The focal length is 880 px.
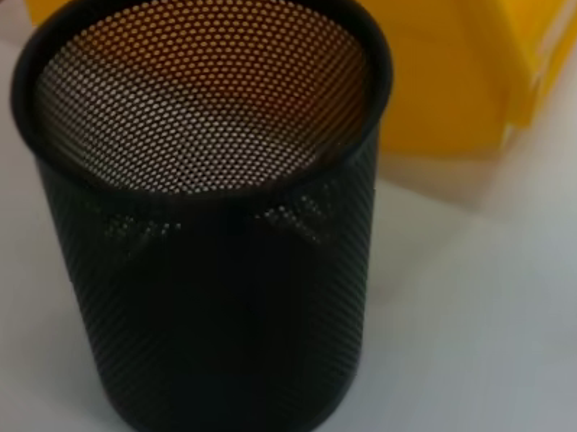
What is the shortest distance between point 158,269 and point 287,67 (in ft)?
0.243

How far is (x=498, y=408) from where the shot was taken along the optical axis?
0.248m

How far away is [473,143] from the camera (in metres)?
0.286

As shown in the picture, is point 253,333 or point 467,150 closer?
point 253,333

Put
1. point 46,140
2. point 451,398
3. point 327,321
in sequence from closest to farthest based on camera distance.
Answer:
point 46,140
point 327,321
point 451,398

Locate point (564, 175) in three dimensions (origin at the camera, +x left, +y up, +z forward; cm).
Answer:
(-9.5, 1.4, 30.9)

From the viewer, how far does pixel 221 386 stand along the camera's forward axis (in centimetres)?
21.4

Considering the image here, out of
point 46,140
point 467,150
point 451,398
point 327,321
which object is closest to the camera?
point 46,140

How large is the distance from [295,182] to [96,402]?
4.52 inches

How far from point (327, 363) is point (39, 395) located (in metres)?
0.085

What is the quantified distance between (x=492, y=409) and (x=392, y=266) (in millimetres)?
56

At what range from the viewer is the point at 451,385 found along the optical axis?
25.3cm

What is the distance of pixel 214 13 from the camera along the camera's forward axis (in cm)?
22.6

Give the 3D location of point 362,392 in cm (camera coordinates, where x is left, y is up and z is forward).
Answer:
(-2.1, -4.9, 25.2)

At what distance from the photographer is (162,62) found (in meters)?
0.230

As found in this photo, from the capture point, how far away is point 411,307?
272mm

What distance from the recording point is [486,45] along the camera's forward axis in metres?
0.251

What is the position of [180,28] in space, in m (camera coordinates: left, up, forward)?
(0.028, 0.049, 0.227)

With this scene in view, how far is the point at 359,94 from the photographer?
20.5cm

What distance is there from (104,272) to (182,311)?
19mm

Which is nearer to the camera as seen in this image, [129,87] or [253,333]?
[253,333]

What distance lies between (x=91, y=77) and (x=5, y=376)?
9.6 centimetres
